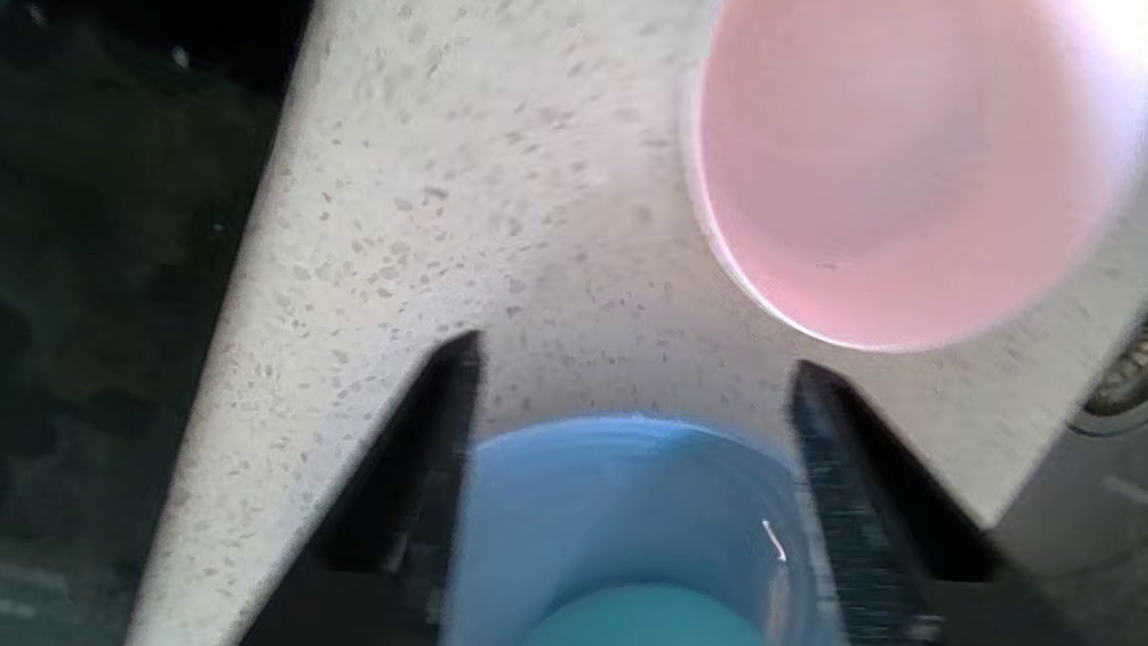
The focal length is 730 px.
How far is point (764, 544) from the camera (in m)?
0.267
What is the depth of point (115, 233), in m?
0.206
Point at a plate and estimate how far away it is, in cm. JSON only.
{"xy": [612, 500], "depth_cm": 25.4}
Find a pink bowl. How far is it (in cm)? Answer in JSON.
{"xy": [912, 164], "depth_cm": 23.3}
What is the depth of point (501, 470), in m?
0.243
